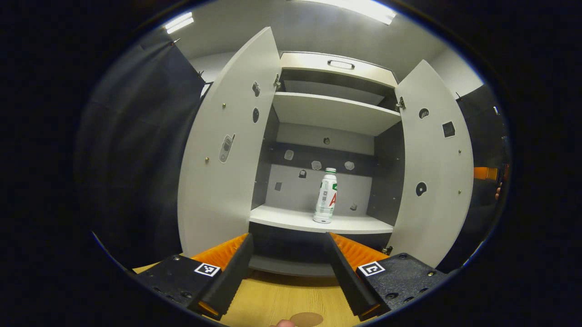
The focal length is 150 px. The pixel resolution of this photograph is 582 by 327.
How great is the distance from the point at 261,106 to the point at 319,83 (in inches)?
13.84

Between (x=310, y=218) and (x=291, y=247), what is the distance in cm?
21.5

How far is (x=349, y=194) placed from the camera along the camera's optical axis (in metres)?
0.641

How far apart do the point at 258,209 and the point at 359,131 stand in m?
0.599

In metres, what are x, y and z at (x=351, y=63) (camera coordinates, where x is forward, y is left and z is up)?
(0.417, -0.255, 0.479)

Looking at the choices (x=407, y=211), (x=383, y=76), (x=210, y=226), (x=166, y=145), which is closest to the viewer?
(x=210, y=226)

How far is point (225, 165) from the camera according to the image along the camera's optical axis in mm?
242

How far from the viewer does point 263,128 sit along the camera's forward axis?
1.315 feet

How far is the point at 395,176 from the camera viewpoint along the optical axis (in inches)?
16.93

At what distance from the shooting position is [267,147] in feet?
1.880

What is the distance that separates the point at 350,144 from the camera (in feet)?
2.166

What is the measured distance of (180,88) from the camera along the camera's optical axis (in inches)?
24.17

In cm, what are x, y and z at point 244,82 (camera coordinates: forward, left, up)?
(24.2, 9.2, 19.2)

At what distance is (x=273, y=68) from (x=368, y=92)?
418 millimetres

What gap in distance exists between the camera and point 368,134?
0.632 m

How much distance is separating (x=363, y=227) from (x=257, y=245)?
0.431 metres

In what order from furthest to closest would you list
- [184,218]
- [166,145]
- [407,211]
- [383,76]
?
[166,145]
[383,76]
[407,211]
[184,218]

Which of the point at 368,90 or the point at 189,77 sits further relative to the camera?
the point at 189,77

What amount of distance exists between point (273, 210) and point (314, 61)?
71.4 cm

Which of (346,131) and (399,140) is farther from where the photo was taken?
(346,131)

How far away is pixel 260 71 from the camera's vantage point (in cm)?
29.2

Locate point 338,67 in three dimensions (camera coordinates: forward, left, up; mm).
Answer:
(427, -190, 441)

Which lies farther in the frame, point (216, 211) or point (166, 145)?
point (166, 145)
